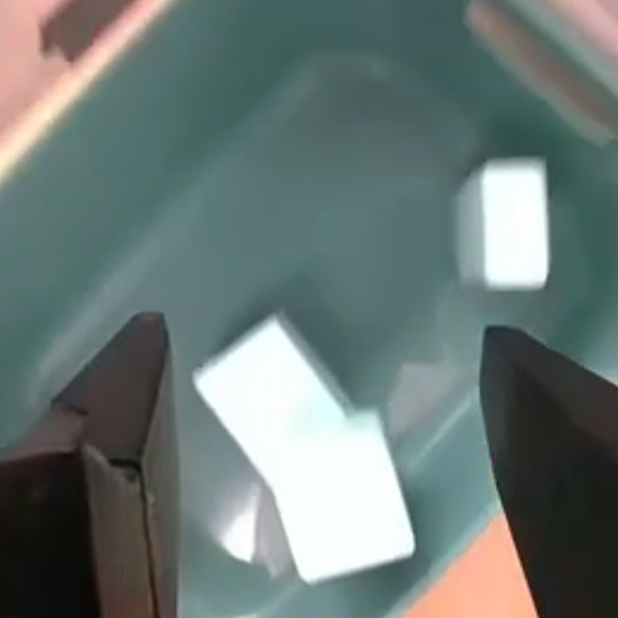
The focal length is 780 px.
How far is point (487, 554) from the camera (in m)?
0.247
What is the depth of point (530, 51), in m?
0.188
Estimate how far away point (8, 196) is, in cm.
18.1
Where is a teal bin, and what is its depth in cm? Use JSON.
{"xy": [230, 196], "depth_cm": 25.3}
